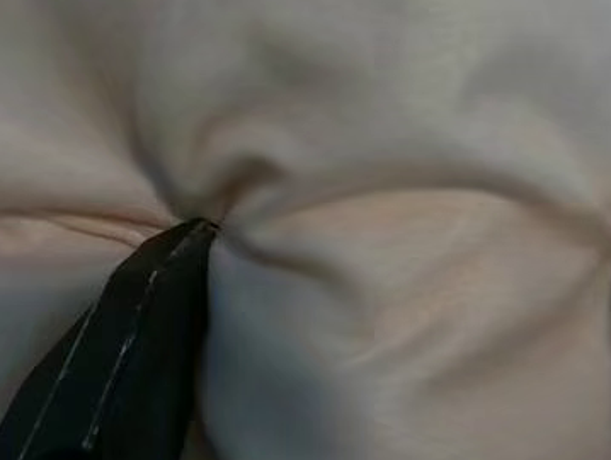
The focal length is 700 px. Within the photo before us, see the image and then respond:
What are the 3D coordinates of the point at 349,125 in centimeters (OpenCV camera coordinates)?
(0.6, -1.3, 8.7)

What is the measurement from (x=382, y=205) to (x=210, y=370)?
3.3 cm

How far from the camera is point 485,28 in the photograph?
0.086 metres

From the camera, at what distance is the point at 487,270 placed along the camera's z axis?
94 mm

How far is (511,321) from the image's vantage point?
9.4cm

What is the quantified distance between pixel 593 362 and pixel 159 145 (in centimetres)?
6.9

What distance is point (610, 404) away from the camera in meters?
0.102

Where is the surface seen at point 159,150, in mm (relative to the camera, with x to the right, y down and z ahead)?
(-19, -11, 95)

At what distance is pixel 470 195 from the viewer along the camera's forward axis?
0.302 ft

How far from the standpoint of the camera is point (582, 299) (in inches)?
3.90

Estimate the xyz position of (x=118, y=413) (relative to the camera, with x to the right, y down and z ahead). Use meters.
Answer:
(-0.019, 0.019, 0.076)

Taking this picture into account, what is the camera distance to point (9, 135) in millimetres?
93

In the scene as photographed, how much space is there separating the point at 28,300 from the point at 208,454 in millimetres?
33

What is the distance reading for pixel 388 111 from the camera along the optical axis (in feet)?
0.282

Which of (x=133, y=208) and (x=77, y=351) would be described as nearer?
(x=77, y=351)

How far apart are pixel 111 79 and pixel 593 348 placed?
77 millimetres

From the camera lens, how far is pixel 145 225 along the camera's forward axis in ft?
0.334

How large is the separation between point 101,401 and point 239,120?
0.037 meters

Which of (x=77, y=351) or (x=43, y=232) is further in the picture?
(x=43, y=232)
